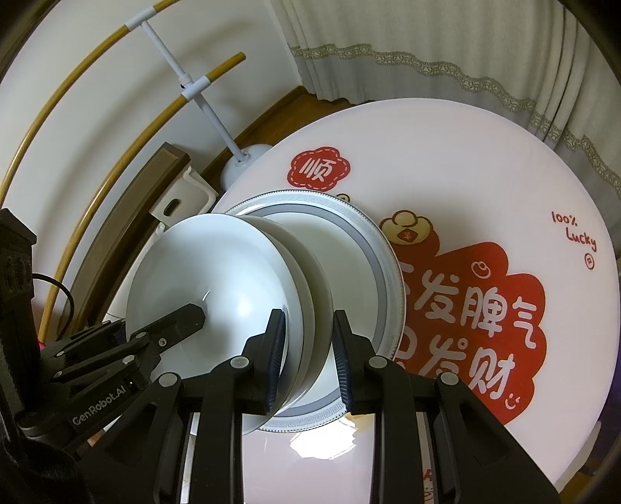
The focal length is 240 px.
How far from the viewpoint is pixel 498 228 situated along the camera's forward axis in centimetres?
16.4

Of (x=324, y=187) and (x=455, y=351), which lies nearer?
(x=455, y=351)

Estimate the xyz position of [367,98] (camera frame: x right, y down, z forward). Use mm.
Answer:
(357, -900, 1118)

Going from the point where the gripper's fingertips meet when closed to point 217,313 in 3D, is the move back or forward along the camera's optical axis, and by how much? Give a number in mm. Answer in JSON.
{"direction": "forward", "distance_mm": 38}

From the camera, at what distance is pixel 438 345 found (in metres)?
0.151

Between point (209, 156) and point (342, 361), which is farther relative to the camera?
point (209, 156)

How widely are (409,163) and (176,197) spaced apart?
40.65 inches

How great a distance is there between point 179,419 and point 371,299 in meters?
0.134

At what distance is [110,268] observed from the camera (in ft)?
2.665

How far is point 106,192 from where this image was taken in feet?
2.121

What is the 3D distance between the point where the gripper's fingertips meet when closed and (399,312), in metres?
0.060

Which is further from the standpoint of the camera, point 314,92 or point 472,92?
point 314,92

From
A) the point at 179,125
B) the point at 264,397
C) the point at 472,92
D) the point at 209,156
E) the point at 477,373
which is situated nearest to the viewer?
the point at 264,397

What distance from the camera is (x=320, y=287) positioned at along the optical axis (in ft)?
0.390

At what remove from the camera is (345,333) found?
9.5cm

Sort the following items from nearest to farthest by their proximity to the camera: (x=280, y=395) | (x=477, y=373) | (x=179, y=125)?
1. (x=280, y=395)
2. (x=477, y=373)
3. (x=179, y=125)

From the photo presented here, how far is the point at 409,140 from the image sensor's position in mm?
225

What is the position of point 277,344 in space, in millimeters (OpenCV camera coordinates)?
(-11, 36, 91)

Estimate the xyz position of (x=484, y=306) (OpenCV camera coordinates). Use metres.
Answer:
(0.143, 0.040, 0.148)

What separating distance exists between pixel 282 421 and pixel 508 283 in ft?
0.678

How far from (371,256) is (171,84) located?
4.137 feet

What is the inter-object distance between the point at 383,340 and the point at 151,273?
168 mm

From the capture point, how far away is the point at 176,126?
97.8 cm

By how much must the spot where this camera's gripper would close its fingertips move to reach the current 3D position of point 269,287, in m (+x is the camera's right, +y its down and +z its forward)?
(-0.024, -0.016, 0.020)

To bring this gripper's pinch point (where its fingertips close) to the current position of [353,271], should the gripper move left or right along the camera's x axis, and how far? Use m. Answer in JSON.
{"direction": "right", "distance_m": 0.033}

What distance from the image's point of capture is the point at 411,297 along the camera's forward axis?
0.560ft

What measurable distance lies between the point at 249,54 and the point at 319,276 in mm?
1464
